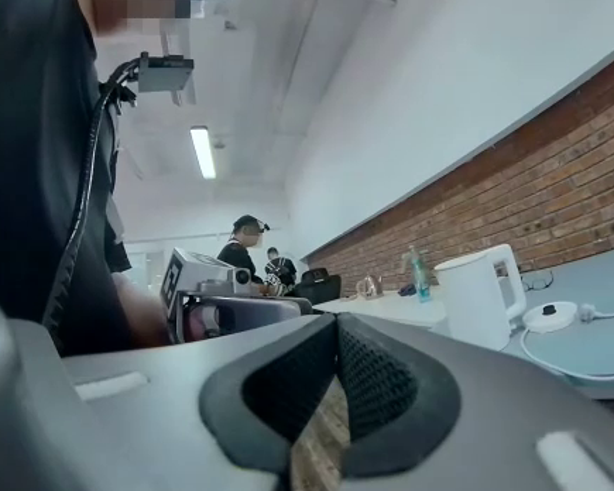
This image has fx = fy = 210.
Depth to the spot at 330,254, please.
(1) 3.04 m (2) 11.14 m (3) 5.82 m
-> 1
Which has more distance from the camera: the spot at 434,296 or the spot at 301,54?
(1) the spot at 301,54 (2) the spot at 434,296
-> 1
Estimate depth: the spot at 342,16.
(1) 0.82 m (2) 1.21 m
-> 2
The spot at 220,107: less than 1 m from camera?
(1) No (2) Yes
-> 1
what's the real distance the spot at 330,254 to the spot at 342,16
(1) 0.88 m (2) 2.82 m (3) 0.50 m (4) 1.58 m
-> 2
Estimate the true distance between the spot at 360,240 and the spot at 322,150.
(1) 2.65 m (2) 1.22 m (3) 5.77 m
-> 2
